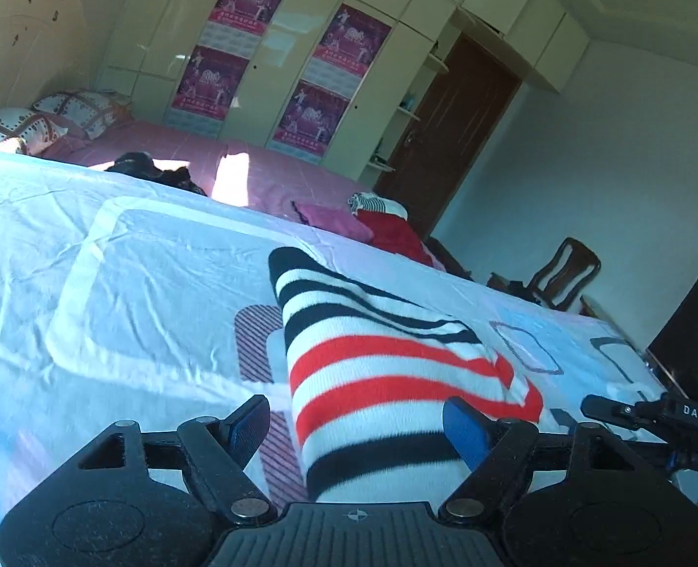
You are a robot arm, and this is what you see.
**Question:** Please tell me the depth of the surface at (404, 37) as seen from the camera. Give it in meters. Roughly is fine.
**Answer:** 2.2 meters.

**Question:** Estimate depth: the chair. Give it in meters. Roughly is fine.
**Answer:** 2.4 meters.

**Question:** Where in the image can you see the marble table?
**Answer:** I can't see the marble table here.

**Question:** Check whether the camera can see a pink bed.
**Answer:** Yes.

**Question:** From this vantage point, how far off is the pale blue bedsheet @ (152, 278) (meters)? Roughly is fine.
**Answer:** 0.3 meters.

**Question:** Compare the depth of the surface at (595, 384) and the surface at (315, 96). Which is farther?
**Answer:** The surface at (315, 96).

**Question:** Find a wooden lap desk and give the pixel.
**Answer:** I don't see a wooden lap desk.

